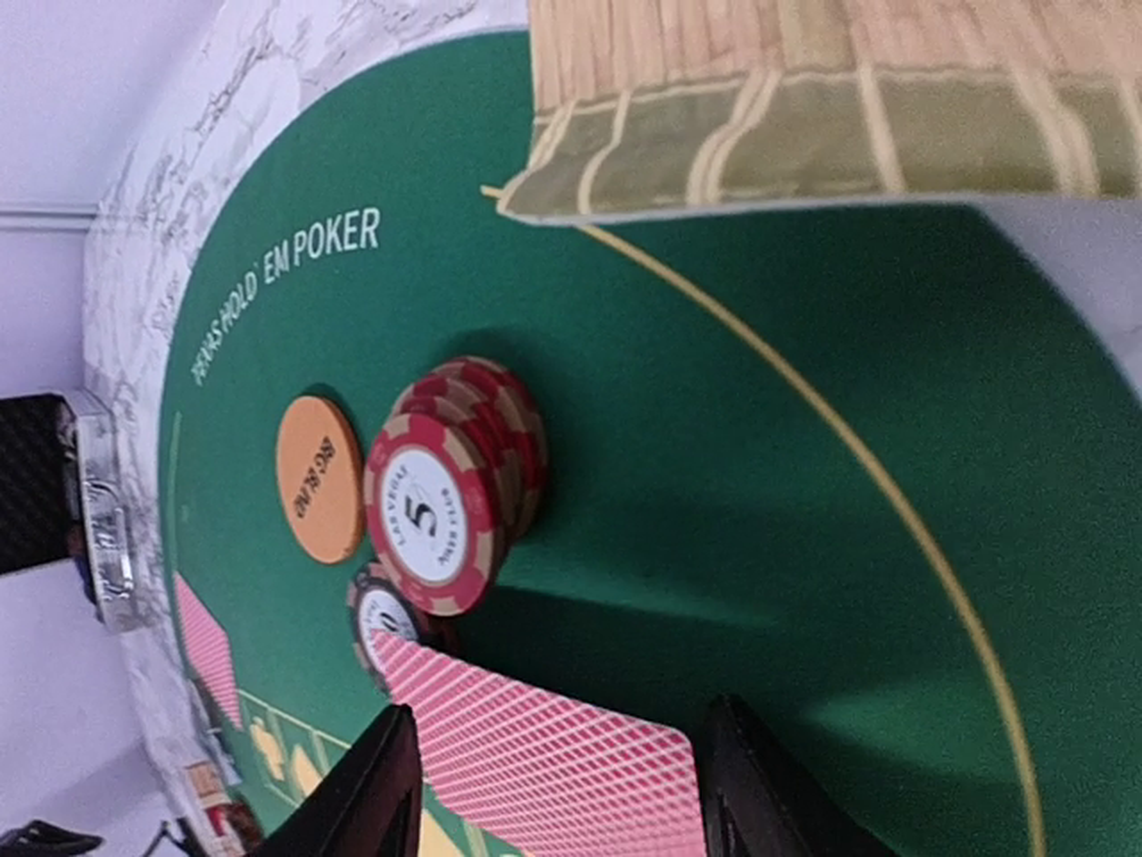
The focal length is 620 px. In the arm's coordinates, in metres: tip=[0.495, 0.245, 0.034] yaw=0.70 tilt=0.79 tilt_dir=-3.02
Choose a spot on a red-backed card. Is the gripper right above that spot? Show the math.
Red-backed card: at (557, 775)
Spot straight below the gripper: (602, 711)
Gap right in the image ≈ -0.011 m
Gap up in the image ≈ -0.021 m
Image right, in the arm's axes = (cos(yaw), sin(yaw)) = (cos(0.70), sin(0.70)) = (0.765, 0.644)
Image up, in the arm's axes = (-sin(yaw), cos(yaw)) = (-0.644, 0.765)
Move = gap right · image right + gap up · image up = -0.011 · (0.765, 0.644) + (-0.021) · (-0.644, 0.765) = (0.005, -0.023) m
Goal = tip + move = (0.495, 0.245) + (0.005, -0.023) = (0.500, 0.222) m
Length of the move = √(0.005² + (-0.023)²) = 0.024 m
Lined up (within 0.02 m)? 0.024 ≥ 0.02, so no
